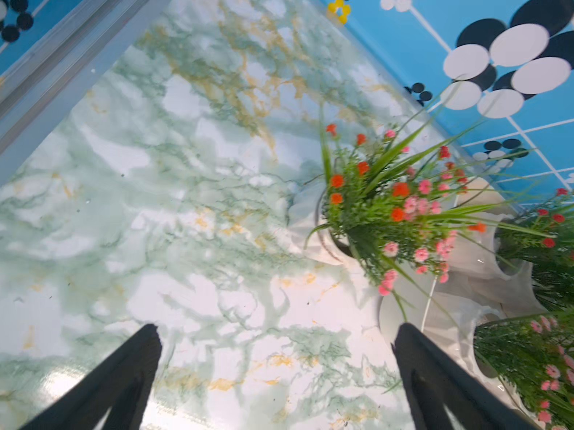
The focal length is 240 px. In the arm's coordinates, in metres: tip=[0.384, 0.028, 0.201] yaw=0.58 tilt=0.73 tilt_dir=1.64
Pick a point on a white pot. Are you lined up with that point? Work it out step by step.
White pot: pixel (306, 217)
Where the gripper would land if it went straight down: (203, 276)
Error right in the picture: about 0.094 m
Error up in the picture: about 0.057 m
Picture right, in the arm's axes = (cos(yaw), sin(yaw)) = (cos(0.58), sin(0.58)) = (0.836, 0.548)
Picture up, in the arm's axes = (-sin(yaw), cos(yaw)) = (-0.548, 0.836)
Move = error right * picture right + error up * picture up = 0.094 * (0.836, 0.548) + 0.057 * (-0.548, 0.836) = (0.047, 0.099) m
Goal = tip + move = (0.384, 0.028) + (0.047, 0.099) = (0.431, 0.127) m
Distance to move = sqrt(0.047^2 + 0.099^2) = 0.110 m
Lined up (within 0.02 m)? 0.110 >= 0.02, so no
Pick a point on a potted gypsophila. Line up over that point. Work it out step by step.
Potted gypsophila: pixel (546, 353)
Where the gripper would land if it went straight down: (203, 276)
Error right in the picture: about 0.328 m
Error up in the picture: about -0.076 m
Picture right, in the arm's axes = (cos(yaw), sin(yaw)) = (cos(0.58), sin(0.58)) = (0.836, 0.548)
Picture up, in the arm's axes = (-sin(yaw), cos(yaw)) = (-0.548, 0.836)
Move = error right * picture right + error up * picture up = 0.328 * (0.836, 0.548) + (-0.076) * (-0.548, 0.836) = (0.316, 0.116) m
Goal = tip + move = (0.384, 0.028) + (0.316, 0.116) = (0.700, 0.144) m
Distance to move = sqrt(0.316^2 + 0.116^2) = 0.337 m
Lined up already (within 0.02 m)? 0.337 >= 0.02, so no
